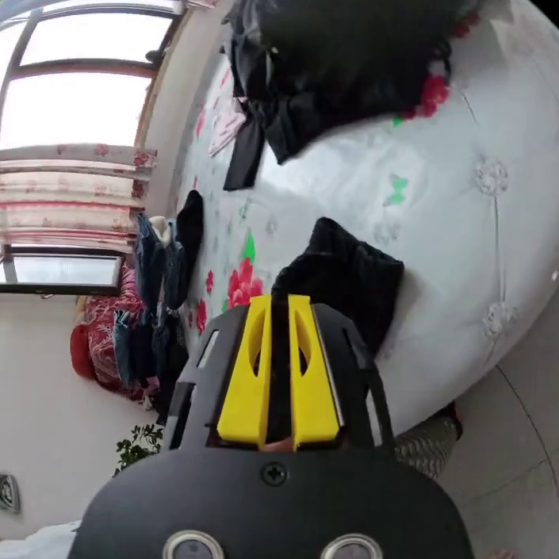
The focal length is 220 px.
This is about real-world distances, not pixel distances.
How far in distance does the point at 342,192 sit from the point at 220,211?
0.491 m

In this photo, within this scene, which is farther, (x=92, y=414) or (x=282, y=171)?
(x=92, y=414)

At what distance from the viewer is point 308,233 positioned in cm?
32.2

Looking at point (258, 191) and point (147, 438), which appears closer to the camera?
point (258, 191)

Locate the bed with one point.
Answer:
(488, 231)

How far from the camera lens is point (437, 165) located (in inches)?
6.68

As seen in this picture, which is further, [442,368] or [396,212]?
[396,212]

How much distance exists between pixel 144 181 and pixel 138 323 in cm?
119.2

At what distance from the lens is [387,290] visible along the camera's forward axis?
0.663 ft

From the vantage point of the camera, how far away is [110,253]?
1749 mm

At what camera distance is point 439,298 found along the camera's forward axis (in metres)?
0.170

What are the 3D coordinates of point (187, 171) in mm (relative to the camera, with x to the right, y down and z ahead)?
(-589, -719, 1289)

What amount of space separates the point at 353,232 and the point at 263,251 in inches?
8.04

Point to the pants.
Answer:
(345, 274)

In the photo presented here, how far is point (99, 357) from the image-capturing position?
113.8 centimetres

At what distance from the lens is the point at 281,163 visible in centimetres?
39.4

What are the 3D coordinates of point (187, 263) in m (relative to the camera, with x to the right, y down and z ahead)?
(-0.391, -0.072, 0.893)

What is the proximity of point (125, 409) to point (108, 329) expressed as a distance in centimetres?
65.8

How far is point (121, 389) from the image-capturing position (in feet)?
4.395
